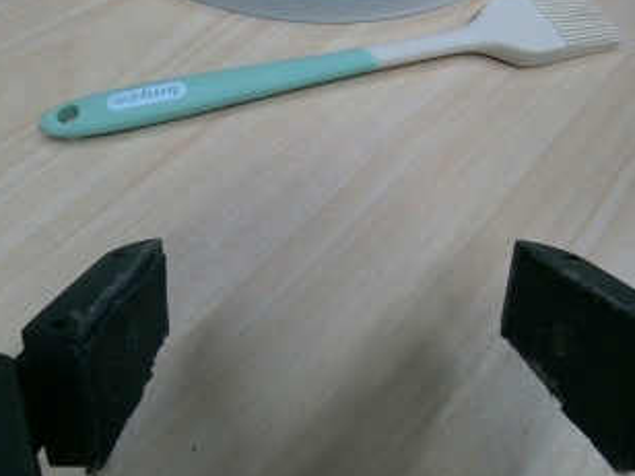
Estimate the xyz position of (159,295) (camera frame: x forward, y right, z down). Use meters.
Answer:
(0.087, -0.031, 0.011)

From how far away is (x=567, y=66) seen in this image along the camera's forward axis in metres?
0.165

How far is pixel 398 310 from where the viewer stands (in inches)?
4.78

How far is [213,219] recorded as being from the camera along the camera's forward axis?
0.420 feet

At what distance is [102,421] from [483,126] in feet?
0.453

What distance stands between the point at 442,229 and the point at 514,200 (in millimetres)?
26

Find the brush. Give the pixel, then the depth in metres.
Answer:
(314, 69), 0.147 metres

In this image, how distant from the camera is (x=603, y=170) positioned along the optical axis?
147 millimetres

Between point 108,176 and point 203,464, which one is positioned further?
point 108,176

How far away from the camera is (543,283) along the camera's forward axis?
82 mm

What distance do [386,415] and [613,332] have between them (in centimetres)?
5.9

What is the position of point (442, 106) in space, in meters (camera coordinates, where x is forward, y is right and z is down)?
(0.153, 0.042, -0.045)

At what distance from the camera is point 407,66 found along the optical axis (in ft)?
0.520

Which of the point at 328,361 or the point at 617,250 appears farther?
the point at 617,250

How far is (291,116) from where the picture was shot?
146 mm

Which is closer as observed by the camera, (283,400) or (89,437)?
(89,437)

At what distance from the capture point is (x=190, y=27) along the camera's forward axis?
15.9 cm

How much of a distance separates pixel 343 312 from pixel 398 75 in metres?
0.088
